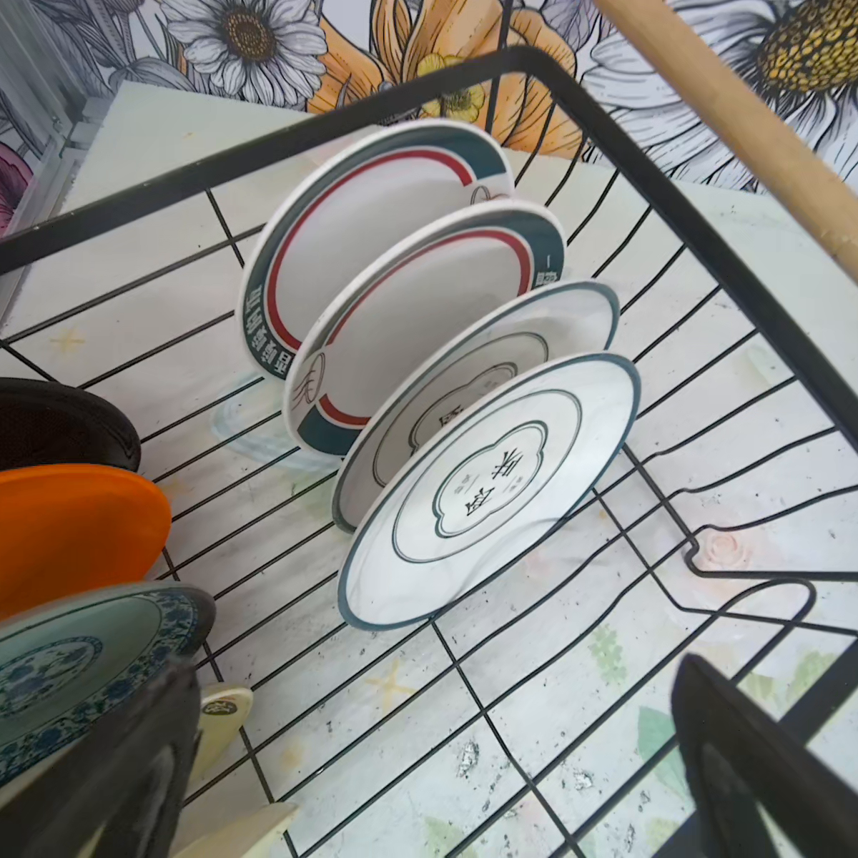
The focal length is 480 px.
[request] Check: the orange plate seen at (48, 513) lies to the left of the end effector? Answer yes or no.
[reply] yes
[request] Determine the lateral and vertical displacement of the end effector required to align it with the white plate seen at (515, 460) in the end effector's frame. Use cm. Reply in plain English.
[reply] The in-plane displacement from the gripper axis to the white plate seen at (515, 460) amounts to 4.2 cm right and 4.3 cm down.
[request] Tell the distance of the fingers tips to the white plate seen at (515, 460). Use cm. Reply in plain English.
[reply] From the end effector fingertips to the white plate seen at (515, 460) it is 16.2 cm.
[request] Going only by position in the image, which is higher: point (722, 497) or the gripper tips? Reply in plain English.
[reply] In the image, point (722, 497) appears higher than the gripper tips.
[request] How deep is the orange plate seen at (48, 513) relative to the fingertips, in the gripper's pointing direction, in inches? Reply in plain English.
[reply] The along-axis distance from the fingertips to the orange plate seen at (48, 513) works out to 5.1 in.
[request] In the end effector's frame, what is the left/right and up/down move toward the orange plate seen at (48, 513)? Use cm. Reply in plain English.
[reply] The in-plane displacement from the gripper axis to the orange plate seen at (48, 513) amounts to 18.6 cm left and 5.7 cm down.
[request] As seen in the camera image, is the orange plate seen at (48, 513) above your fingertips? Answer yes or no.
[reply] Yes.
